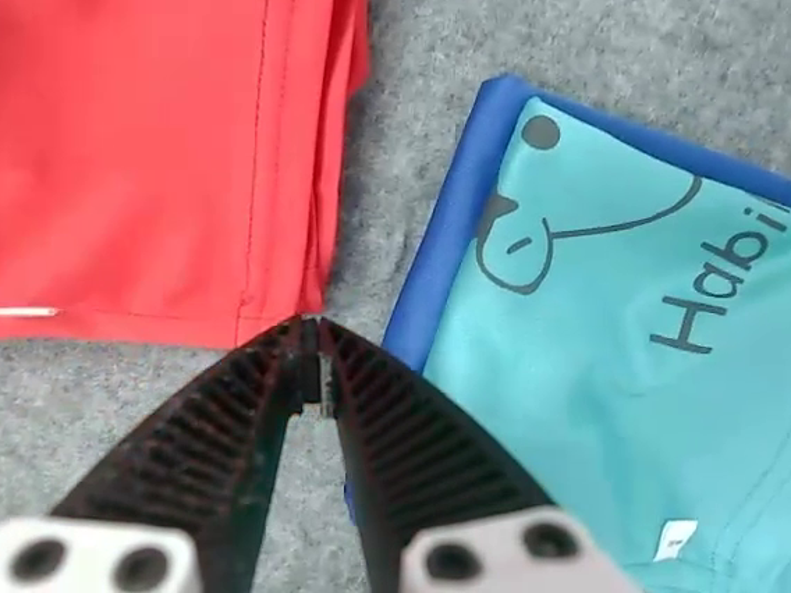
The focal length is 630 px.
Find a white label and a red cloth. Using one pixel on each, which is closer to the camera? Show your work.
White label: pixel (677, 533), depth ~ 21.5 cm
Red cloth: pixel (138, 85), depth ~ 17.9 cm
Comparison: 17.9 < 21.5
Closer to the camera: red cloth
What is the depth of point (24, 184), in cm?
17.9
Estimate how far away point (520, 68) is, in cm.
20.2
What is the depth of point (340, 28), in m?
0.18
